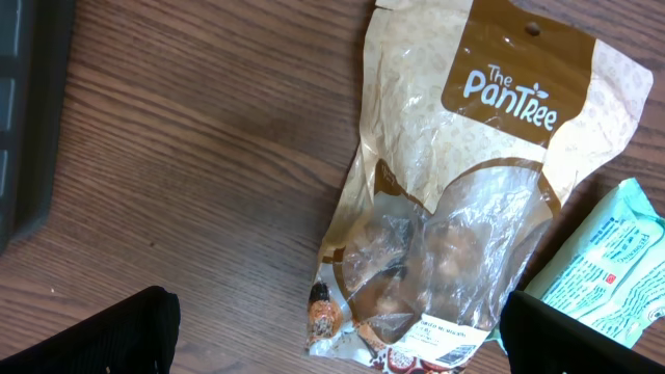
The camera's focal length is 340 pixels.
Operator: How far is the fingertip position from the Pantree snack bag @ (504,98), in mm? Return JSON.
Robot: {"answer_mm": 126}
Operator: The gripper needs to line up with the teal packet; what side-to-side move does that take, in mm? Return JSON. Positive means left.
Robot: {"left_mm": -149}
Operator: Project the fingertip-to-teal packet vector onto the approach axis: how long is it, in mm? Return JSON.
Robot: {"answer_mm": 74}
